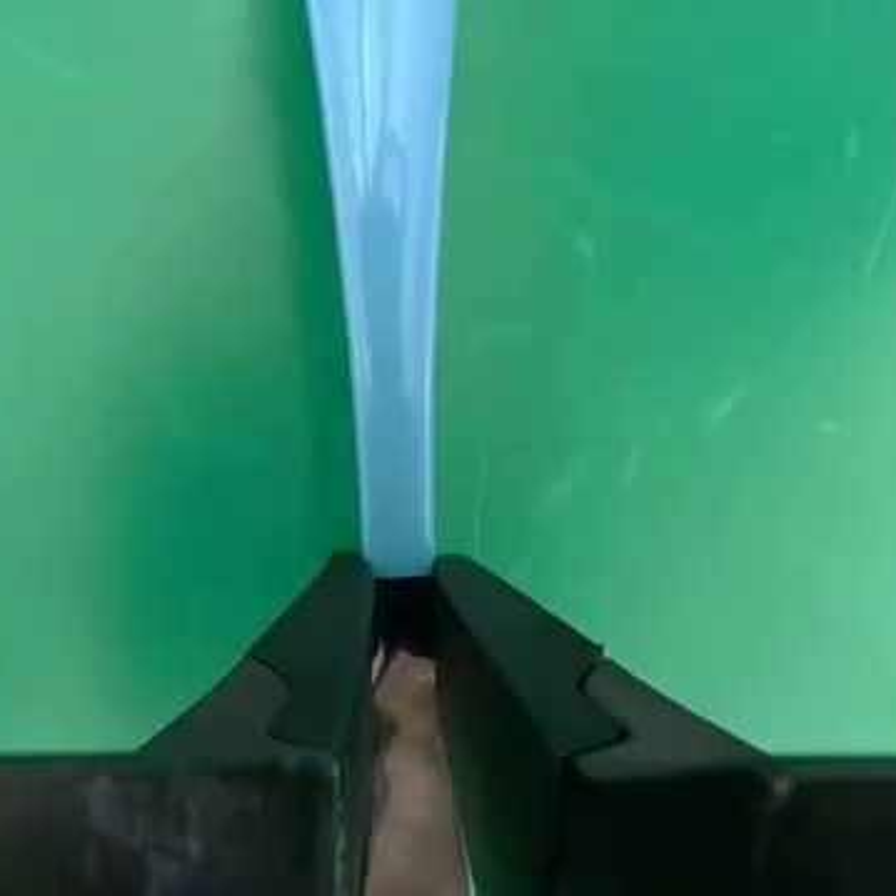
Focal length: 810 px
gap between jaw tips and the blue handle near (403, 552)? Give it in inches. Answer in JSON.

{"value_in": 0.2}

